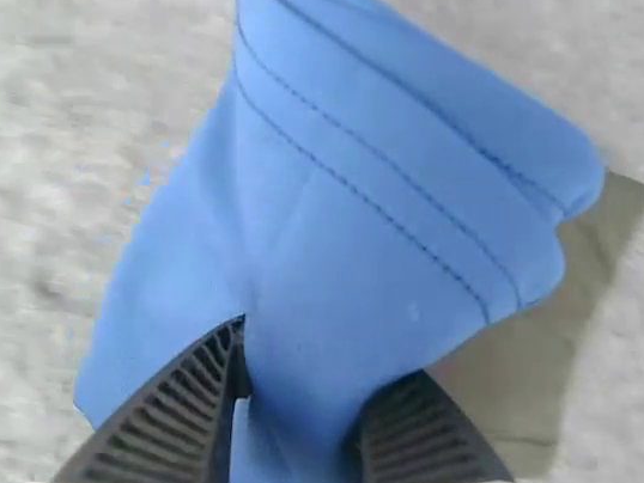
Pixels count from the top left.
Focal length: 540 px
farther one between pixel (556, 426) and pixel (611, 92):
pixel (611, 92)
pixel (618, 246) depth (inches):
10.3
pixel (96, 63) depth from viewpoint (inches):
10.8
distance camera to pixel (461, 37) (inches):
11.7
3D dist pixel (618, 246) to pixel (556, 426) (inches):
3.7
